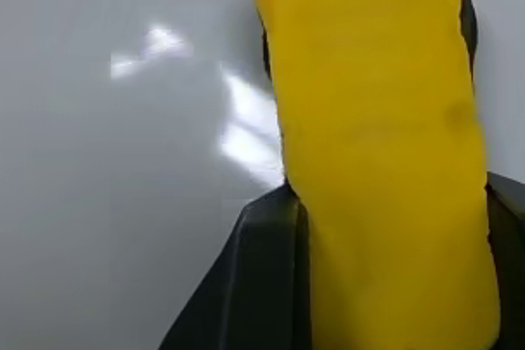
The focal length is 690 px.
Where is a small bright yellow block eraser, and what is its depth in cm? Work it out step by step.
Location: (385, 156)
Endpoints: (287, 167), (482, 138)
Apparent span = √((482 − 287)² + (167 − 138)²) = 197 px
True span ≈ 2.8 cm
Distance from the camera = focal length × true span / apparent span = 690 × 2.8 / 197 = 9.8 cm
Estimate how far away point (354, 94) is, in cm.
9.7
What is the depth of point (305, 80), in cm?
10.0
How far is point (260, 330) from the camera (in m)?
0.067
